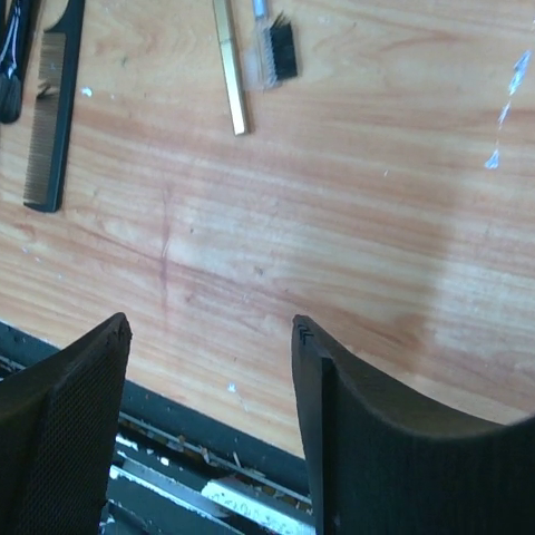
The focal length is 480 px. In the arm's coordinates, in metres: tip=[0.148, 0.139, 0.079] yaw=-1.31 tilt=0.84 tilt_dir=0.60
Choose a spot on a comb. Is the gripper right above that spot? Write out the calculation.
Comb: at (59, 55)
Where the gripper would land: (275, 294)
Error right in the image ≈ -0.113 m
Error up in the image ≈ 0.118 m
Image right, in the arm's axes = (cos(yaw), sin(yaw)) = (cos(-1.31), sin(-1.31)) = (0.258, -0.966)
Image up, in the arm's axes = (-sin(yaw), cos(yaw)) = (0.966, 0.258)
Move = error right * image right + error up * image up = -0.113 * (0.258, -0.966) + 0.118 * (0.966, 0.258) = (0.085, 0.140) m
New position = tip + move = (0.148, 0.139) + (0.085, 0.140) = (0.233, 0.279) m
Length of the move = sqrt(0.085^2 + 0.140^2) = 0.164 m
Lined up (within 0.02 m)? 0.164 >= 0.02, so no
